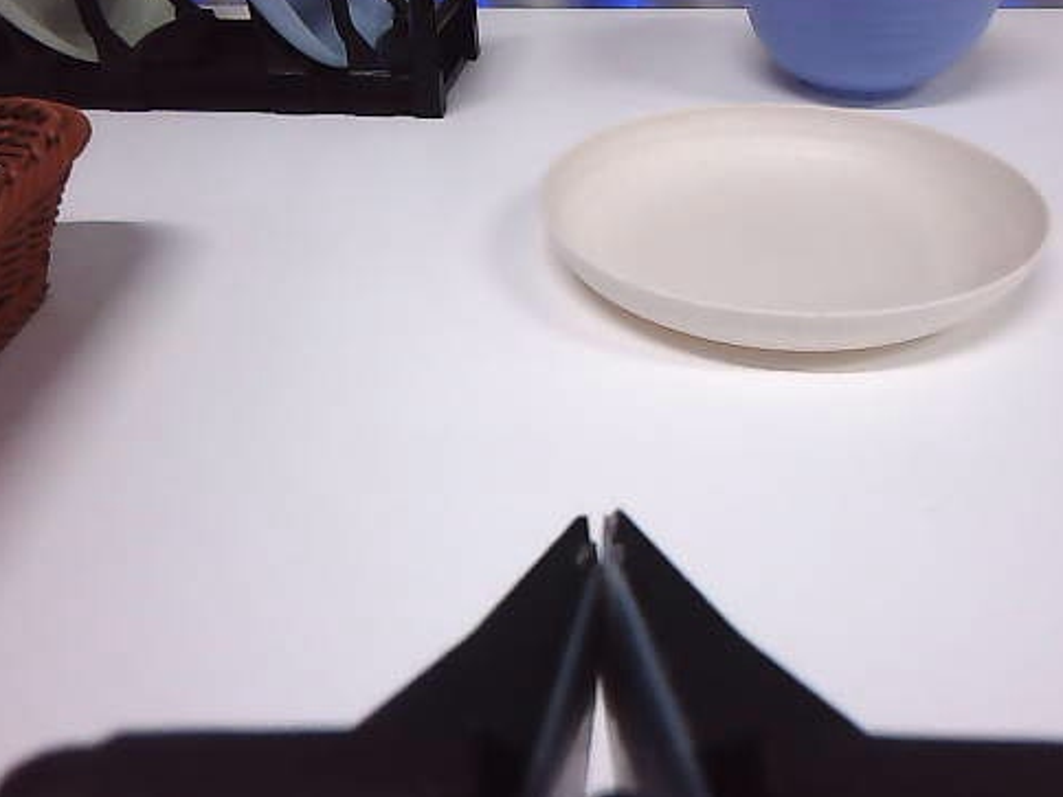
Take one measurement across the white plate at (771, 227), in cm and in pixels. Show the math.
Physical size ≈ 18.9 cm
Opposite edges: (550, 228), (1048, 228)
Apparent size = 1048 − 550 = 498 px
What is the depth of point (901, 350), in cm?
36.3
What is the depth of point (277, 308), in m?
0.39
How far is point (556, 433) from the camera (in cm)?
32.3
